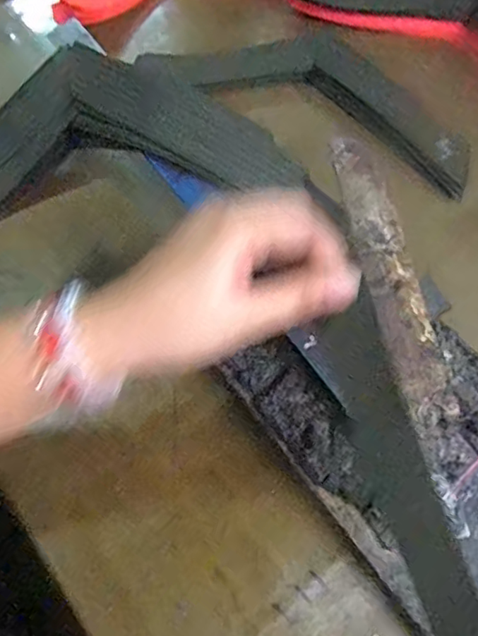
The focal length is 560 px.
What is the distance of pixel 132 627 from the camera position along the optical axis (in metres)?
0.340

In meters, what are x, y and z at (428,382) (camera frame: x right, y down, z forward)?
(0.114, 0.039, 0.338)

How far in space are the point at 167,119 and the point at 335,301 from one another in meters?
0.265

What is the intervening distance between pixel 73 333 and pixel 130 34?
37.8cm

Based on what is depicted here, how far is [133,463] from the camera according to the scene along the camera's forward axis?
15.09 inches

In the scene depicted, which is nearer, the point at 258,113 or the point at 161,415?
the point at 161,415

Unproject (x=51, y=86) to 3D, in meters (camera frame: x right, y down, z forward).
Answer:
(-0.138, -0.170, 0.412)

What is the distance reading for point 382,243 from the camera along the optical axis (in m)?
0.380

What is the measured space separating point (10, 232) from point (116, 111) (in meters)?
0.127

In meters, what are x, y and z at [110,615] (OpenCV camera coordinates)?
(-0.082, 0.189, 0.341)

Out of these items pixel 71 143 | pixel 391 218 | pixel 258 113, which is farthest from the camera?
pixel 258 113

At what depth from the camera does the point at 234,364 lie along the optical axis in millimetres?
376

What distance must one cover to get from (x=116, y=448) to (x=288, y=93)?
34.6 cm

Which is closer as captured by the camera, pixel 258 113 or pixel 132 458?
pixel 132 458

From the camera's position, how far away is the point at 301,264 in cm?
26.5

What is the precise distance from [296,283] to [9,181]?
0.281 meters

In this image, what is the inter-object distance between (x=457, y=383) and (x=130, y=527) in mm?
242

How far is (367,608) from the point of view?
0.359 m

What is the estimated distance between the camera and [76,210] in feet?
1.503

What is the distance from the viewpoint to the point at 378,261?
1.218 feet

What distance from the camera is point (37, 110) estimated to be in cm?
41.9

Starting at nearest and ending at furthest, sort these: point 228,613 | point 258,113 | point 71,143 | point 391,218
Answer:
point 228,613
point 391,218
point 71,143
point 258,113

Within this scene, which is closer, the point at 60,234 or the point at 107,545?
the point at 107,545
